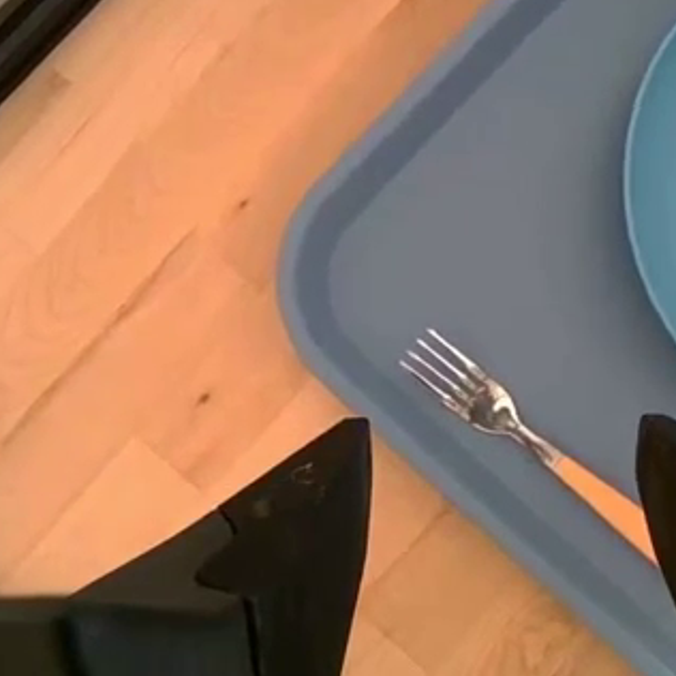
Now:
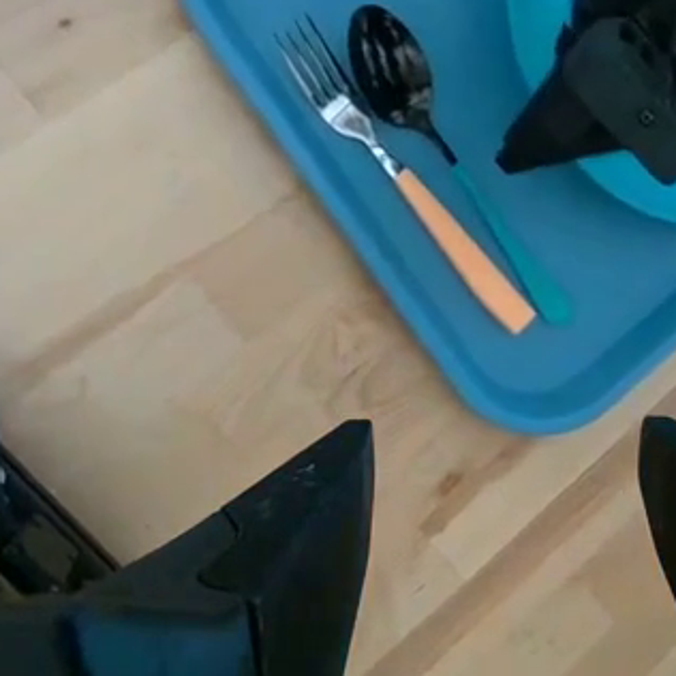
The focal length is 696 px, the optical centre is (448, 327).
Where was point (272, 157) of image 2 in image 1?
[419, 474]
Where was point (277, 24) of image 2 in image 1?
[398, 338]
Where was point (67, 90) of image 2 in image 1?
[217, 460]
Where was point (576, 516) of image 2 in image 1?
out of view
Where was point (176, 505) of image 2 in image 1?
out of view
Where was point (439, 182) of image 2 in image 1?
[602, 456]
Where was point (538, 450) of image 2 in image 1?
out of view
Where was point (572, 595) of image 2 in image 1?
out of view
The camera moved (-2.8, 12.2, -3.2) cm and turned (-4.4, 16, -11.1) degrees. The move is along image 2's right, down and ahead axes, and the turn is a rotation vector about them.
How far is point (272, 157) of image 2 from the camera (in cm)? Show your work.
Match in image 1: (419, 474)
Lens distortion: small
Corrected for the turn = (419, 474) rotated by (4.4, -16, 11.1) degrees = (195, 398)
Parallax in y = 398 − 157 = 241 px
Pixels from centre = 398 − 327 = 71 px
Depth = (focal length × move down − pixels from centre × move ahead) / parallax = (696 × 12.2 − 71 × (-3.2)) / 241 = (8491.2 − (-227.2)) / 241 = 8718.4 / 241 = 36.2 cm
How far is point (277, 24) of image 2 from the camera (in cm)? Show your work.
Match in image 1: (398, 338)
Lens distortion: small
Corrected for the turn = (398, 338) rotated by (4.4, -16, 11.1) degrees = (198, 253)
Parallax in y = 253 − 24 = 229 px
Pixels from centre = 253 − 327 = -74 px
Depth = (focal length × move down − pixels from centre × move ahead) / parallax = (696 × 12.2 − (-74) × (-3.2)) / 229 = (8491.2 − 236.8) / 229 = 8254.4 / 229 = 36.0 cm
